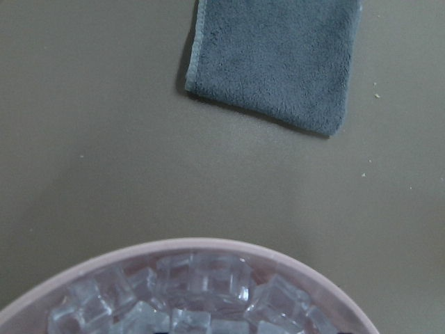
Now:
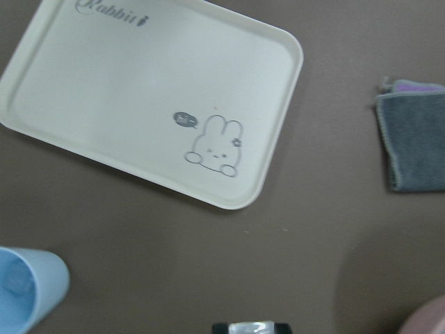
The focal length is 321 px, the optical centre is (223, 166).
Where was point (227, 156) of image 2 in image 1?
out of view
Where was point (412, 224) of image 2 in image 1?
[198, 149]
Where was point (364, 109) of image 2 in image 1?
out of view
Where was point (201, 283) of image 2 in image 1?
out of view
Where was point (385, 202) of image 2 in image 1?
[167, 104]
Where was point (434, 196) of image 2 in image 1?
[246, 119]
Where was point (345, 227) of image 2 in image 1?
[85, 122]
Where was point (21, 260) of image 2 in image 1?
out of view
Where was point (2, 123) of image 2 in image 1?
out of view
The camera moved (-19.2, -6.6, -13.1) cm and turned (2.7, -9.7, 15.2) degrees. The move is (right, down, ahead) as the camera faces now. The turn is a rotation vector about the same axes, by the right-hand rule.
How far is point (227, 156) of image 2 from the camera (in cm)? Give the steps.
Same point in image 1: out of view, so can't triangulate
Estimated depth ≈ 36.0 cm
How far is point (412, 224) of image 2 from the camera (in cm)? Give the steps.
Same point in image 1: (198, 149)
Lens distortion: small
With the camera's turn undone = (198, 149) rotated by (-2.7, 9.7, -15.2) degrees = (250, 164)
Disparity in x = 250 - 412 = -162 px
Pixels from centre = 250 - 223 = 27 px
Depth = (focal length × move right - pixels from centre × move ahead) / disparity = (321 × (-19.2) - 27 × (-13.1)) / (-162) = (-6163.2 - (-353.7)) / (-162) = -5809.5 / (-162) = 35.9 cm
